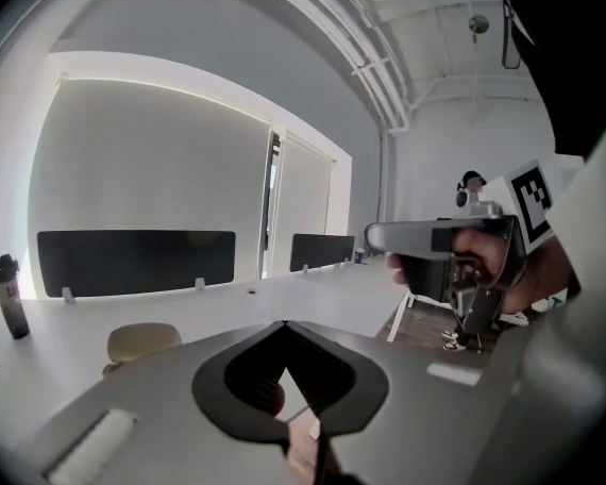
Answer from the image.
Nearer to camera: the spot at (365, 173), or the spot at (152, 211)?
=> spot at (152, 211)
For this image, determine the depth of the spot at (202, 222). (in m) Digits only.
=> 0.75
What depth would a depth sensor at the camera report for the spot at (300, 144) (m)? Digits only.
=> 1.24
